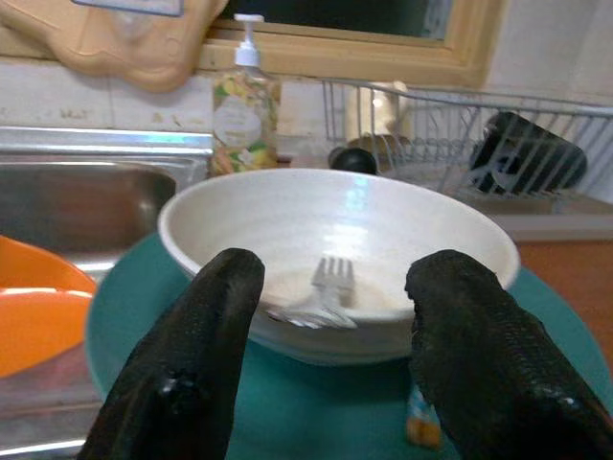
point (x=430, y=70) observed depth - 60.4 centimeters
point (x=23, y=348) distance to camera - 35.4 centimeters
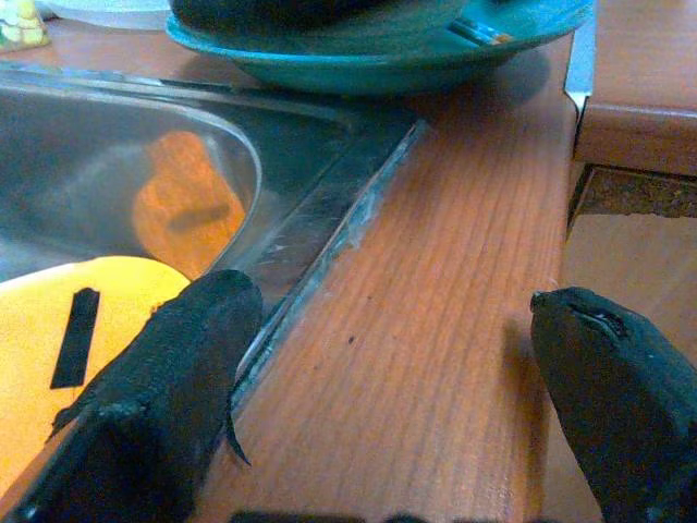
point (x=31, y=71) observed depth - 29.4 centimeters
the tabletop at (x=436, y=327) distance to camera - 12.0 centimeters
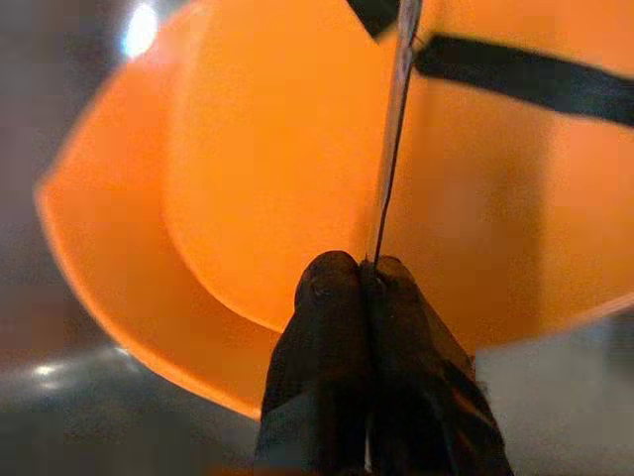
point (x=213, y=282) observed depth - 19.0 centimeters
point (x=419, y=335) distance to camera - 6.5 centimeters
